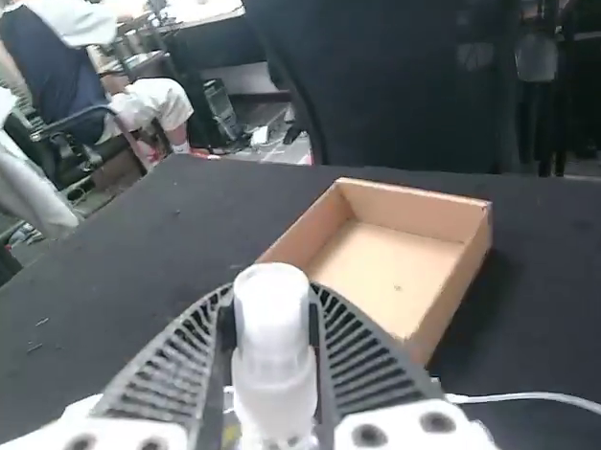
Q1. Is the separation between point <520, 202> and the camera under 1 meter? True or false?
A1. True

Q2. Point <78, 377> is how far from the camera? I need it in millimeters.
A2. 404 millimeters

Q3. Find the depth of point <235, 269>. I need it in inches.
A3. 17.8 inches

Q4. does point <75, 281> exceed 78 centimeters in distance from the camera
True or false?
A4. False

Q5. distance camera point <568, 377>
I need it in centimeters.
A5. 28.1 centimeters

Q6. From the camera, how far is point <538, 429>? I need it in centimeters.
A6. 26.4 centimeters

